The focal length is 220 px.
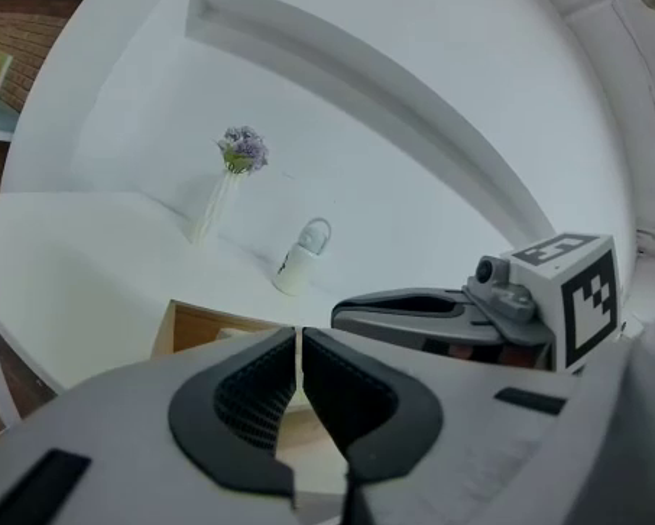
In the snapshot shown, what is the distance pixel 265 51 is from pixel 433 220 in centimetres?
84.0

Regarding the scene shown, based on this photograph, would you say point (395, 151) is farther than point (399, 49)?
Yes

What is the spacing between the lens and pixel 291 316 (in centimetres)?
47.7

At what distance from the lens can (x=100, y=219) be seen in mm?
295

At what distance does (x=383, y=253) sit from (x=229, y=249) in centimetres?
52.2

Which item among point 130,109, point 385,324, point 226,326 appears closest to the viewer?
point 385,324

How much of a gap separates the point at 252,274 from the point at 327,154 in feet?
1.42

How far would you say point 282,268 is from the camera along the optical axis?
558 mm

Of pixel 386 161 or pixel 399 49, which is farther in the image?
pixel 386 161

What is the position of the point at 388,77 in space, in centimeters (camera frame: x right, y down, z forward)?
(20.7, -55.6, 52.3)

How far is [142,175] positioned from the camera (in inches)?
20.73

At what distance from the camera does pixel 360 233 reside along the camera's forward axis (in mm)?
741

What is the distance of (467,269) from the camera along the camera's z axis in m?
0.89

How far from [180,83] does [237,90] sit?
0.21 m

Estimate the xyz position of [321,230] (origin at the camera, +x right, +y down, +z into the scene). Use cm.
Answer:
(-1.4, -8.0, 54.8)

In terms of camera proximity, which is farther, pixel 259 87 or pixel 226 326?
pixel 259 87

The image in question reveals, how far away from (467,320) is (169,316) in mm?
235

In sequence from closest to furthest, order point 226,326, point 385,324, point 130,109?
point 385,324 < point 226,326 < point 130,109

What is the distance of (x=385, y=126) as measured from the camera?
2.106 feet

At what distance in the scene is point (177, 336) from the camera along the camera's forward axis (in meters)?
0.19

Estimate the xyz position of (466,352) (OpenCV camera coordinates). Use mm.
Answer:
(80, 53, 117)

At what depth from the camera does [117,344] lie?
0.17 metres

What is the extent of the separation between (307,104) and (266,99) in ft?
0.43
